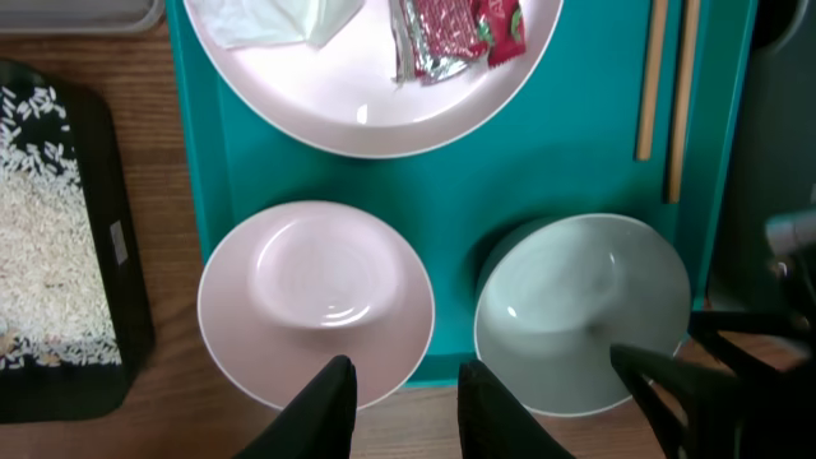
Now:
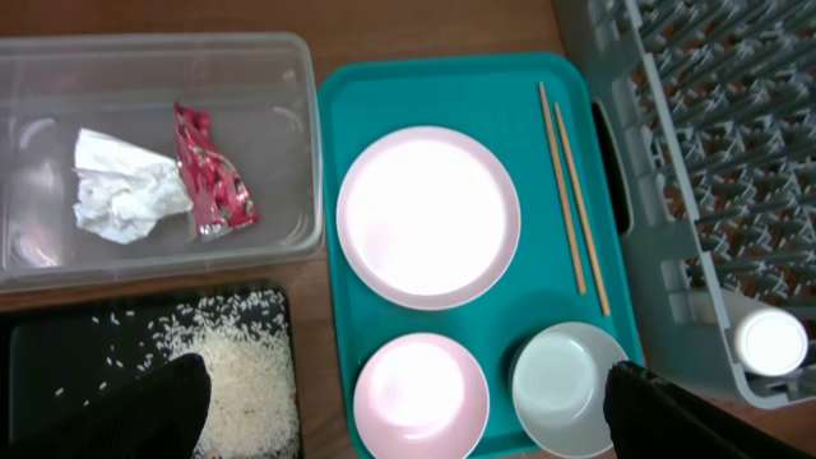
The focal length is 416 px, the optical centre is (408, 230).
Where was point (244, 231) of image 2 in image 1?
out of view
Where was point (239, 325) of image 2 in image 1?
[22, 146]
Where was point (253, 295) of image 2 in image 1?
[39, 93]
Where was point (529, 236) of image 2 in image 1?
[572, 38]
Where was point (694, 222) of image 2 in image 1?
out of view
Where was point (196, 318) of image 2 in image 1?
out of view
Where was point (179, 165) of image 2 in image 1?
out of view
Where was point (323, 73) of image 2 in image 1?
out of view
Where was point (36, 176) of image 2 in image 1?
out of view
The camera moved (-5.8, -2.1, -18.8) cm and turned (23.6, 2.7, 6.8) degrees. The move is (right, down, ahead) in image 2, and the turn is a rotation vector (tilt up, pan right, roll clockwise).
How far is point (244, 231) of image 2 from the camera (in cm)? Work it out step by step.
In image 1: out of view, so can't triangulate
Depth ≈ 41.1 cm
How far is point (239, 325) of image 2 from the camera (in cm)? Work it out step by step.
In image 1: (22, 146)
Lens distortion: small
Without the rotation = (22, 146) rotated by (-23.6, -2.7, -6.8) degrees = (-24, 371)
Disparity in x = -24 - 239 = -263 px
Pixels from centre = -24 - 408 = -432 px
Depth = (focal length · move right - pixels from centre · move ahead) / disparity = (416 · (-5.8) - (-432) · (-18.8)) / (-263) = (-2412.8 - 8121.6) / (-263) = -10534.4 / (-263) = 40.1 cm
